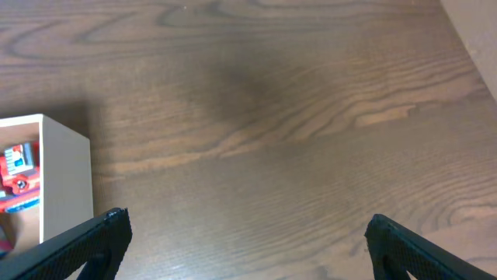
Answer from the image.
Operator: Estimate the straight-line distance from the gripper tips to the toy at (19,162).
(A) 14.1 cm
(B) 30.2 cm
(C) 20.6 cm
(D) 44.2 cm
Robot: (B) 30.2 cm
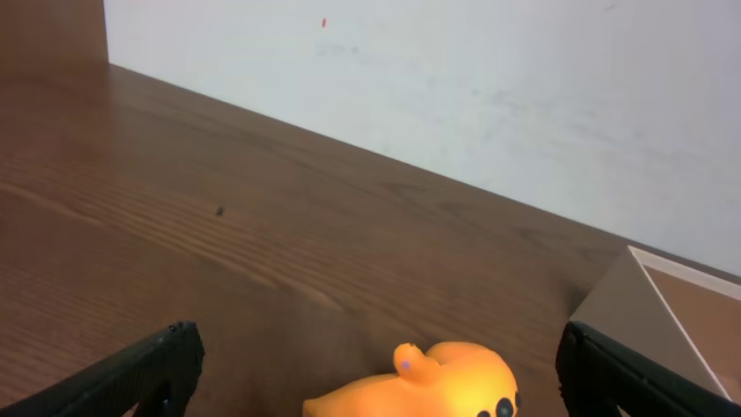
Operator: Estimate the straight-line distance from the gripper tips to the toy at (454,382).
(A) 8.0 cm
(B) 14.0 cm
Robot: (B) 14.0 cm
